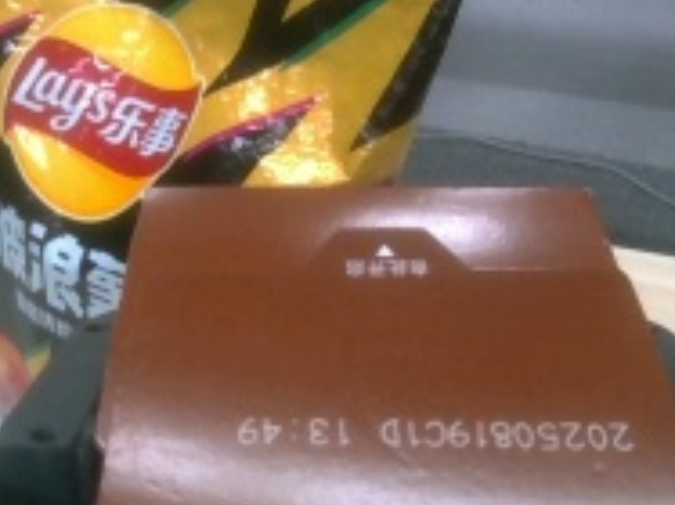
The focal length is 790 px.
Question: What's the depth of point (243, 146) in this frame? Round it.
Answer: 18 cm

Question: Determine whether point (99, 236) or point (514, 95) is closer to the camera.
Answer: point (99, 236)

Question: What's the camera depth reading for point (597, 485)? Round it.
Answer: 7 cm

Question: What's the distance between point (99, 236) and point (319, 384)? Round it.
Answer: 13 cm

Question: If I'm looking through this camera, how far away is point (189, 171)? Round it.
Answer: 18 cm

Question: Need the farther of point (319, 384) and point (16, 394) from the camera.
Answer: point (16, 394)

Question: What's the 3D distance point (16, 394) to point (597, 485)? Round it.
Answer: 21 cm

